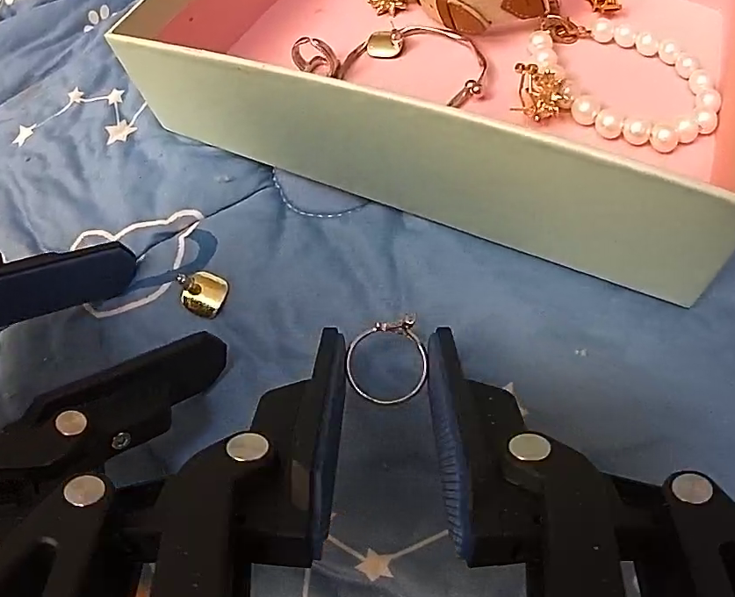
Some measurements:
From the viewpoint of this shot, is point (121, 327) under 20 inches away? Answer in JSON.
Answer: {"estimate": true}
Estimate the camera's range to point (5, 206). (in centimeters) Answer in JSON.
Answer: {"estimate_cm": 18.6}
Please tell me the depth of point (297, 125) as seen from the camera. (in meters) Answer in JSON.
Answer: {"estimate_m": 0.145}
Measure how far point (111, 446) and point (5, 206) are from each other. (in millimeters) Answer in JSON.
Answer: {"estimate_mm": 140}
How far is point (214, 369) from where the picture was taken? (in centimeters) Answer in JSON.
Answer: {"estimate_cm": 13.9}
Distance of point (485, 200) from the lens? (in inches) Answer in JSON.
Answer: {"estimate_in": 5.2}
